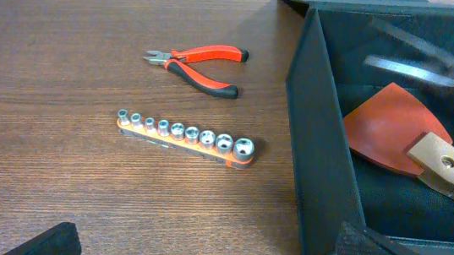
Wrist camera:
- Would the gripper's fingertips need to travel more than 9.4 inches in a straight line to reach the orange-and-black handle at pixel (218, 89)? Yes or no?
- No.
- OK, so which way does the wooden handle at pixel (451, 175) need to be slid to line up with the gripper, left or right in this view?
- Left.
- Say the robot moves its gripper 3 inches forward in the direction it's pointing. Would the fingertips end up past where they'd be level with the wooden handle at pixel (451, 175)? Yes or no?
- No.
